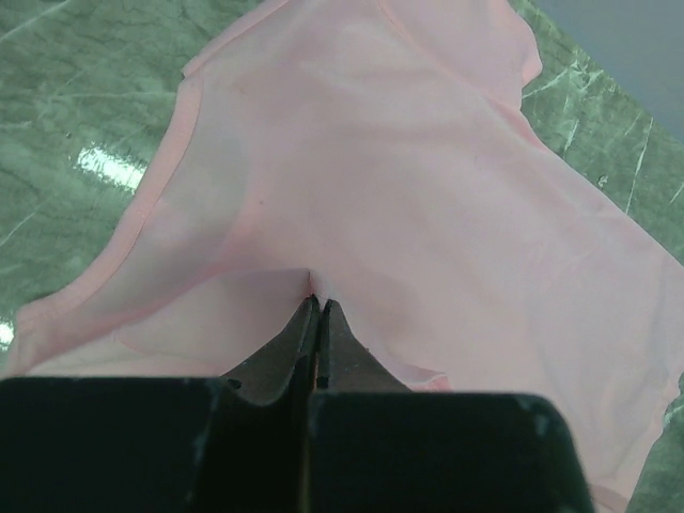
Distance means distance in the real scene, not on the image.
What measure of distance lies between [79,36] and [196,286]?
161 mm

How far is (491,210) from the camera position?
1.171ft

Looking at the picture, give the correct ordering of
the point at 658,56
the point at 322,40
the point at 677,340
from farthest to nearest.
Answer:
the point at 677,340 → the point at 658,56 → the point at 322,40

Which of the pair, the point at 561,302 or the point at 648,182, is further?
the point at 648,182

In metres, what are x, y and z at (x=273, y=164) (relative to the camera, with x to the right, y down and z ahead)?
(-0.046, -0.065, 0.286)

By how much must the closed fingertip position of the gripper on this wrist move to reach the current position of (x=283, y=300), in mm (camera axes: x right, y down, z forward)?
(-34, 12, 149)

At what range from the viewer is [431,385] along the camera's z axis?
34.6 centimetres

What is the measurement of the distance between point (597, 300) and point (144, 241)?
414mm

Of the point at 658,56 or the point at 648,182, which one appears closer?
the point at 658,56

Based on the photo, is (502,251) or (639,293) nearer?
(502,251)

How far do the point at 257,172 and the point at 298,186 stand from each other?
1.19 inches

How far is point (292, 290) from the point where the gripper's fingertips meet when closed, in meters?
0.153

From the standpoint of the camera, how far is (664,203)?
1.448ft

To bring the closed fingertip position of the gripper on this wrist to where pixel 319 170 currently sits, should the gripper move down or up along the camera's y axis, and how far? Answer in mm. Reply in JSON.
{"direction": "up", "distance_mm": 81}

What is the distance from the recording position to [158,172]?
0.852 feet

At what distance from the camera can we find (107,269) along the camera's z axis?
0.832 feet

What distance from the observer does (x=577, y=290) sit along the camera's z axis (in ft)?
1.324

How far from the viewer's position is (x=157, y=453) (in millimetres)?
30

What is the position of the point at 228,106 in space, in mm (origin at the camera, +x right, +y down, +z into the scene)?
(-73, -100, 272)

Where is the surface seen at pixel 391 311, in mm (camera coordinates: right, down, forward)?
(40, 41, 329)

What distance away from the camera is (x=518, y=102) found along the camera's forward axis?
0.359 m

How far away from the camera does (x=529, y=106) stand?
1.192ft

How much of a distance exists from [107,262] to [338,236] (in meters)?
0.152

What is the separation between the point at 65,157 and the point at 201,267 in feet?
0.328

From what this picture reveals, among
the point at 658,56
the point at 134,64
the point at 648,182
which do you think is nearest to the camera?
the point at 134,64

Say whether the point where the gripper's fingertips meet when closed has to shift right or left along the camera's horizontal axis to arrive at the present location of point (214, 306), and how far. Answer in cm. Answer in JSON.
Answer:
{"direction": "left", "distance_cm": 7.9}

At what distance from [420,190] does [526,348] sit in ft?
0.602
